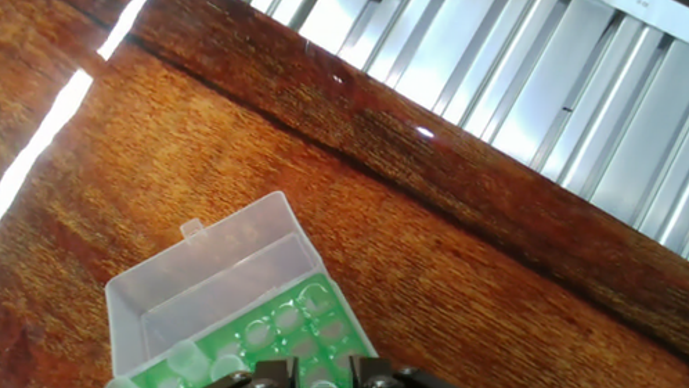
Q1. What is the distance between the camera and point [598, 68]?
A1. 18.2in

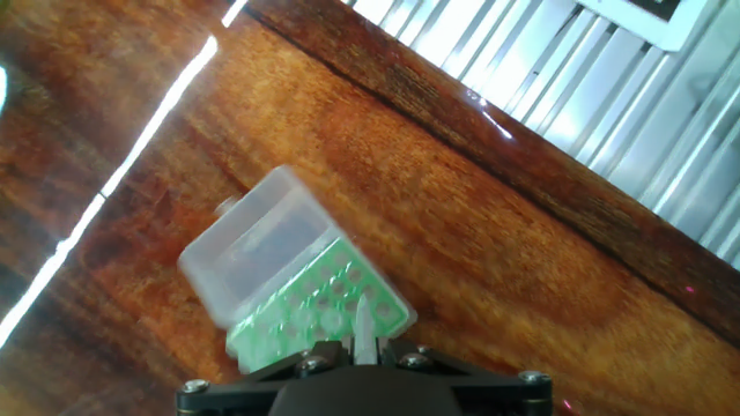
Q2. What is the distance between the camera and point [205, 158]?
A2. 21.7in

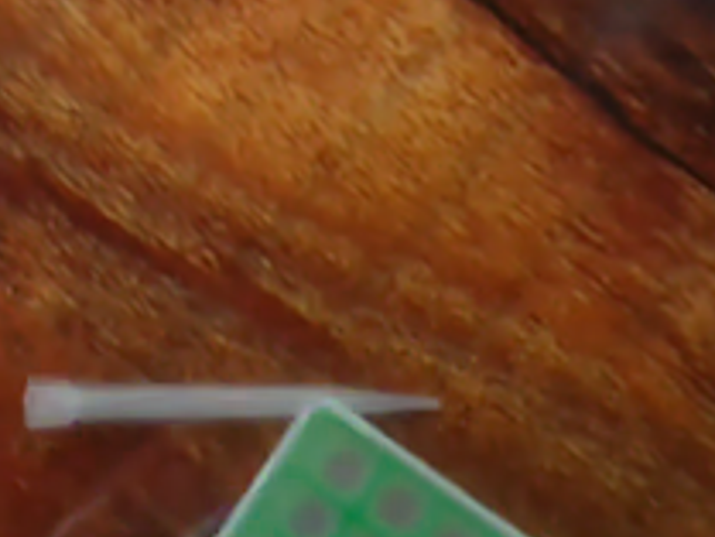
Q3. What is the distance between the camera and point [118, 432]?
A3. 22.3in

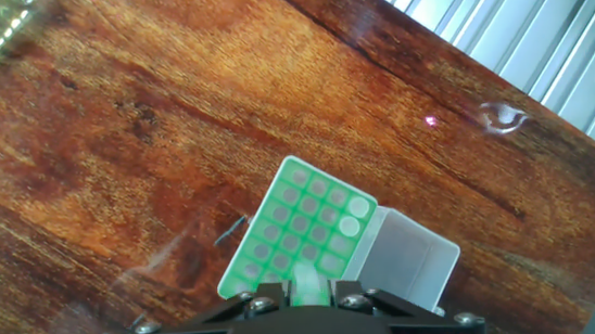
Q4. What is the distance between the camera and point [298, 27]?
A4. 21.3in

